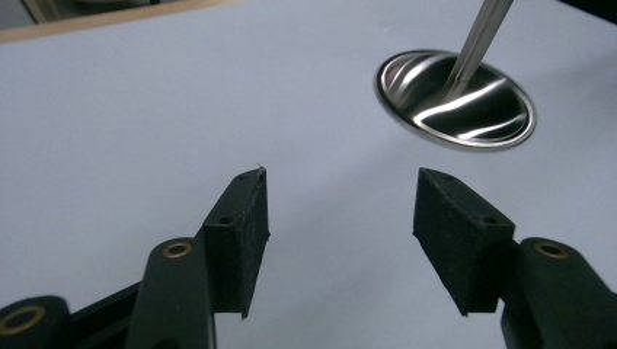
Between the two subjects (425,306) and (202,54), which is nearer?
(425,306)

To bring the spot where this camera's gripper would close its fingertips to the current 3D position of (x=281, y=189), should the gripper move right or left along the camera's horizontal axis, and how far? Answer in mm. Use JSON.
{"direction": "left", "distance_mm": 29}

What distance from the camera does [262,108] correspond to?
10.98 inches

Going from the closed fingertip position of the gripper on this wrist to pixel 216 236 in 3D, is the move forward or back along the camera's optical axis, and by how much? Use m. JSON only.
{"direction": "back", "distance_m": 0.043}

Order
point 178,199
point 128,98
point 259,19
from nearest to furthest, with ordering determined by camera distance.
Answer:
point 178,199 → point 128,98 → point 259,19

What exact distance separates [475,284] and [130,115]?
27.7cm

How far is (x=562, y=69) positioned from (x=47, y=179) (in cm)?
49.9

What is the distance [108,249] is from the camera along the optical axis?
0.189 meters

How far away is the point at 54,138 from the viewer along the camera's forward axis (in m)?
0.241

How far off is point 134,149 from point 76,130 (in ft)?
0.179

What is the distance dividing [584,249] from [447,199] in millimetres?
199

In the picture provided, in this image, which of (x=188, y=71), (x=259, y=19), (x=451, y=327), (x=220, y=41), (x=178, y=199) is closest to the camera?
(x=451, y=327)

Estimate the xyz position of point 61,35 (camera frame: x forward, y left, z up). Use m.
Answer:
(0.333, 0.263, 0.148)

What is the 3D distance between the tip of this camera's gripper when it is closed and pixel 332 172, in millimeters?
125

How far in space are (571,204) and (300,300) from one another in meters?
0.212

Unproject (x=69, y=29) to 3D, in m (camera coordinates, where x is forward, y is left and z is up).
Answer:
(0.344, 0.263, 0.160)

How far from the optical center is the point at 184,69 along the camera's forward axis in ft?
1.014

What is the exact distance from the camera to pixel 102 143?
0.792ft

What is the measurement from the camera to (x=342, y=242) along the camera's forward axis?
0.202 meters

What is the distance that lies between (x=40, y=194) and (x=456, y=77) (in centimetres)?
34.3

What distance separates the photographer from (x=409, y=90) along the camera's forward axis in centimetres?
29.8

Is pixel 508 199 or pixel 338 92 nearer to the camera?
pixel 508 199

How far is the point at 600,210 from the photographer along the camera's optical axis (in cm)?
23.0

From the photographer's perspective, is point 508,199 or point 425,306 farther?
point 508,199

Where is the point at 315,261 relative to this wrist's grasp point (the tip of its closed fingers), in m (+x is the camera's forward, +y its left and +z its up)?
(0.079, 0.006, -0.045)

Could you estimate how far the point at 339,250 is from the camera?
0.650 ft

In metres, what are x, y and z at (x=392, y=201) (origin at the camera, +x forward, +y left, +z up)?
(0.224, -0.059, -0.019)
